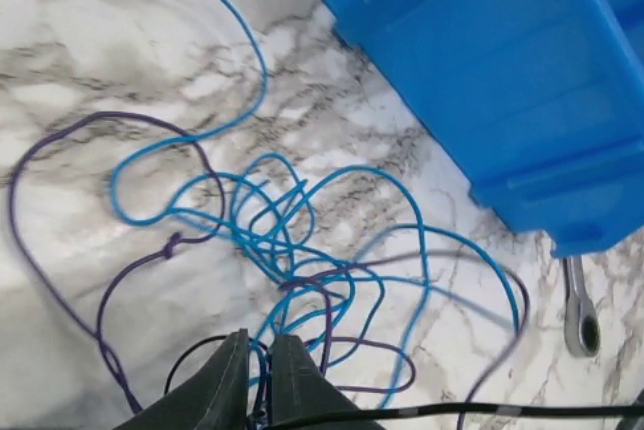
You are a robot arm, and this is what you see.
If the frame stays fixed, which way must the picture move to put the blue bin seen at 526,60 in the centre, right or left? Left.
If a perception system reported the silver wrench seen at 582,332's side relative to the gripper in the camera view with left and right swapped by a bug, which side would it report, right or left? Left.
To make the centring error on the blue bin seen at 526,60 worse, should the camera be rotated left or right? Left.
